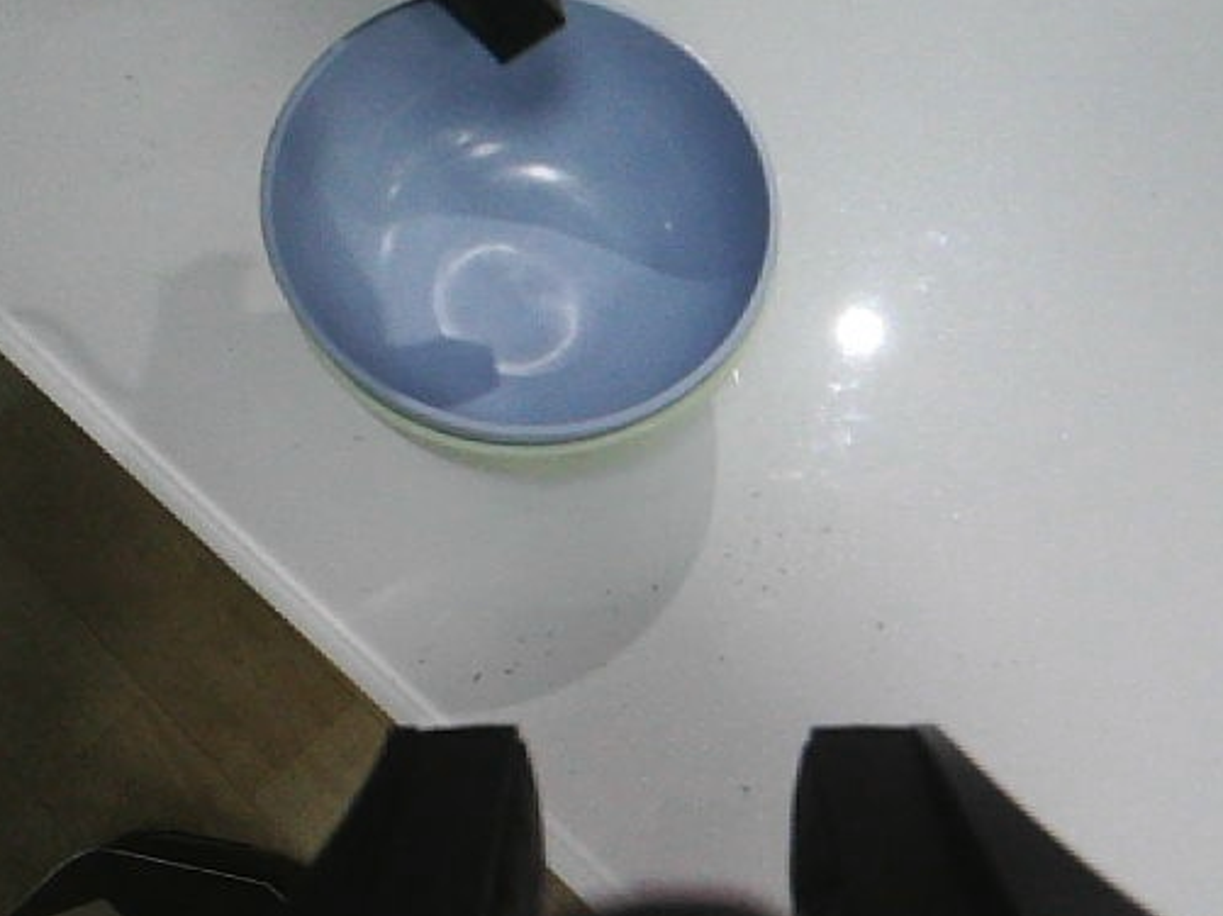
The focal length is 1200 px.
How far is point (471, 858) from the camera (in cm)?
9.1
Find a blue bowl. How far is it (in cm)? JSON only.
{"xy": [525, 244], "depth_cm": 38.1}
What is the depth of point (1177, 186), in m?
0.412
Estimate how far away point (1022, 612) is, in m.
0.350
